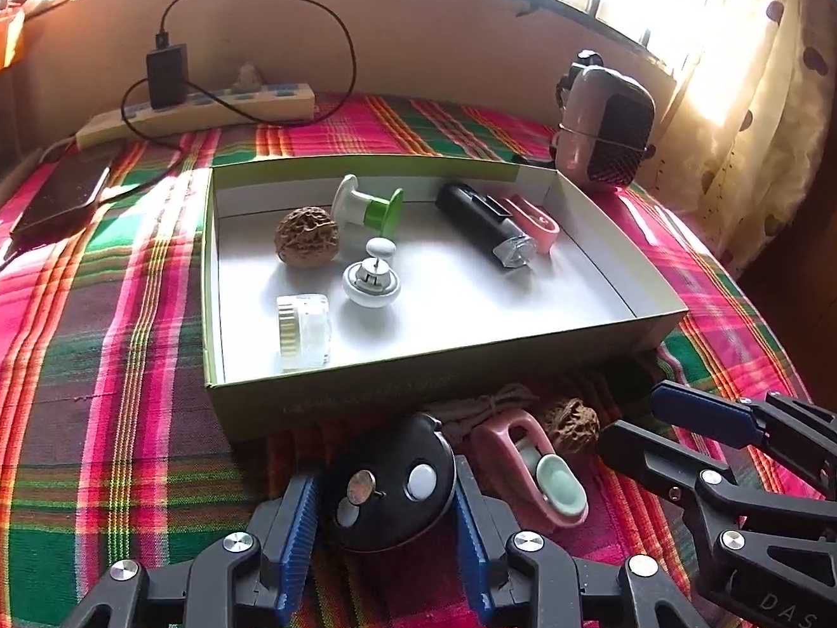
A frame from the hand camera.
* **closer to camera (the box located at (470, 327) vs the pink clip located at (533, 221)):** The box
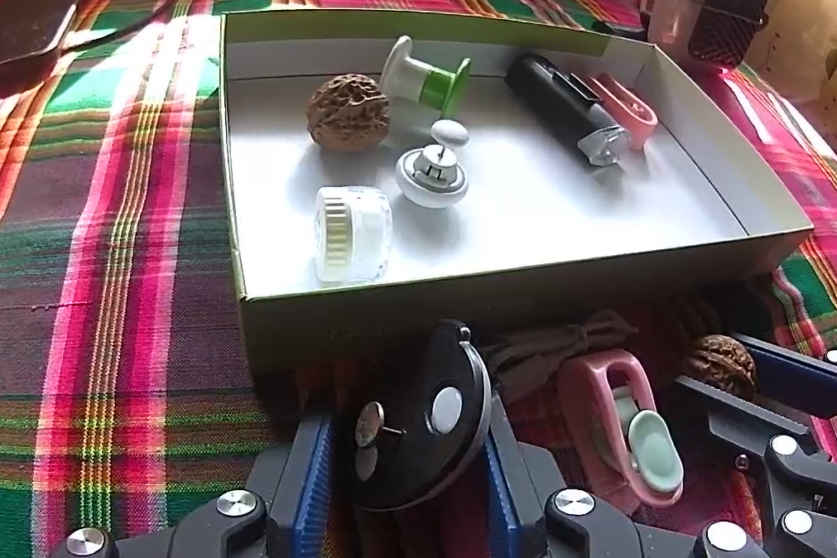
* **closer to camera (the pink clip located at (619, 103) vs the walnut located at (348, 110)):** The walnut
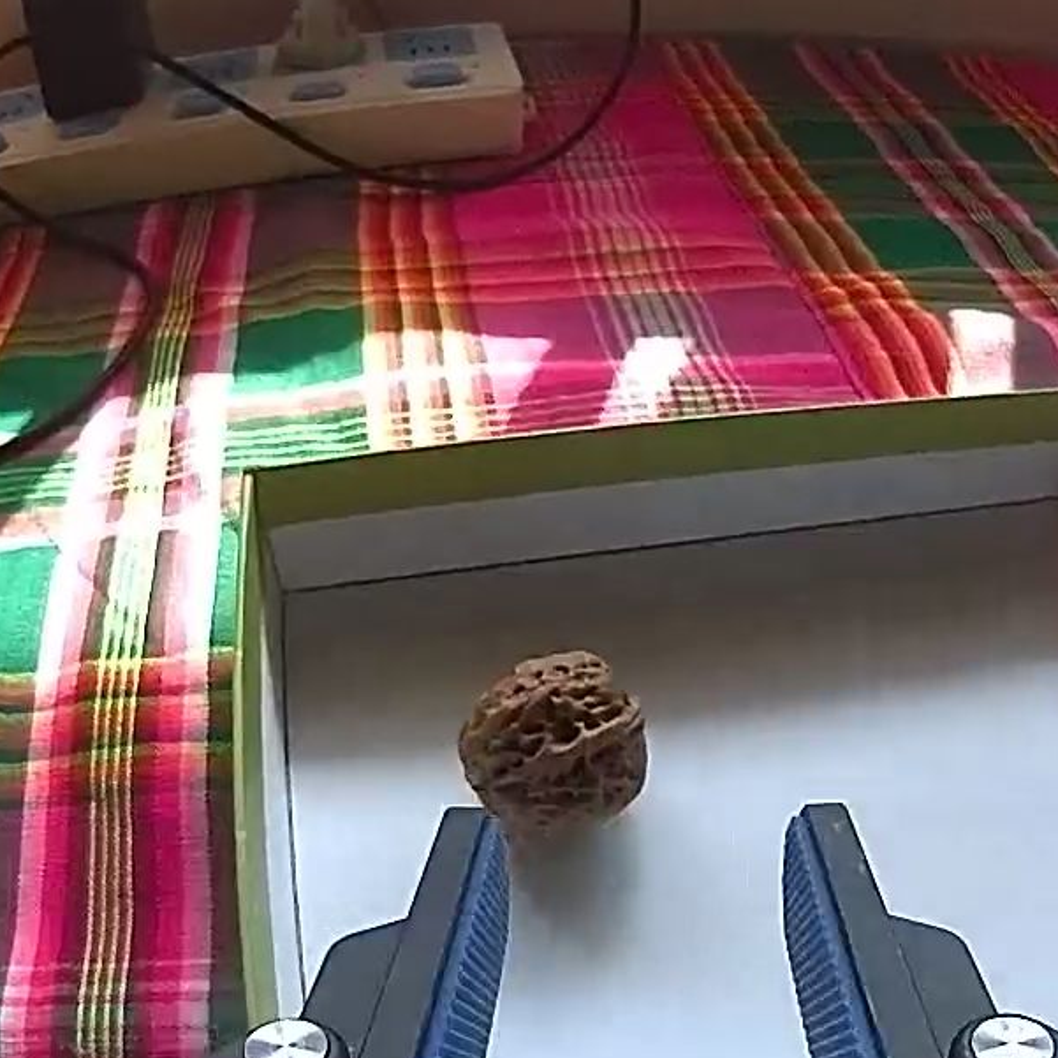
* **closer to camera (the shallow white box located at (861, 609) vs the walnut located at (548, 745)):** The walnut
